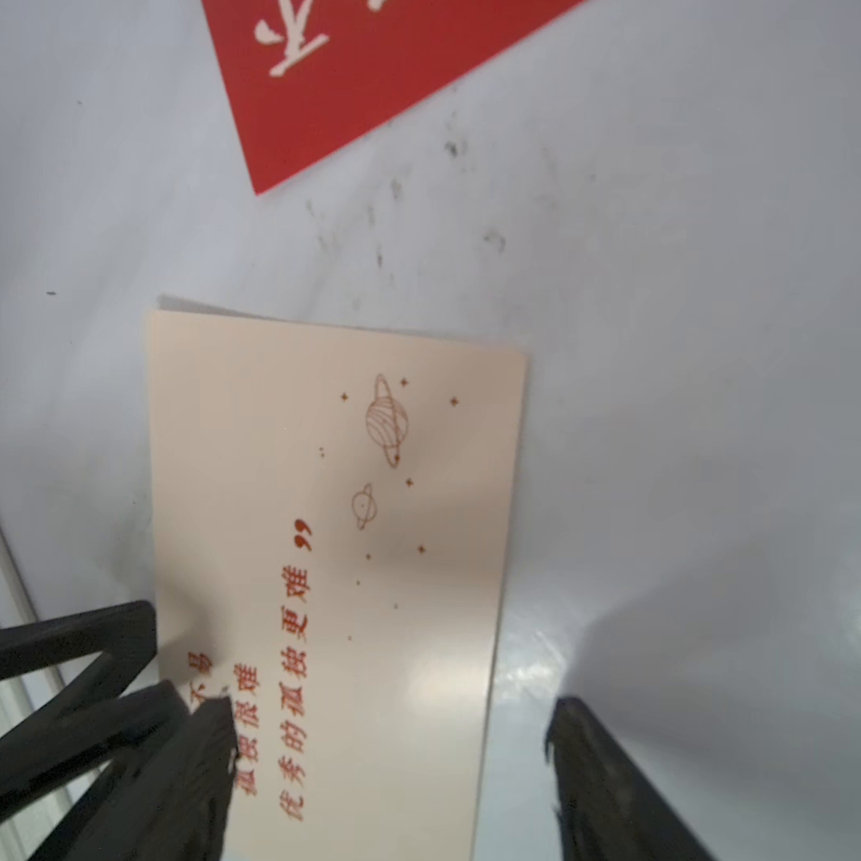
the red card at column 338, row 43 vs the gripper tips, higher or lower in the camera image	higher
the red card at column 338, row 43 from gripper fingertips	0.120 m
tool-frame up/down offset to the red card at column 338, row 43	0.104 m up
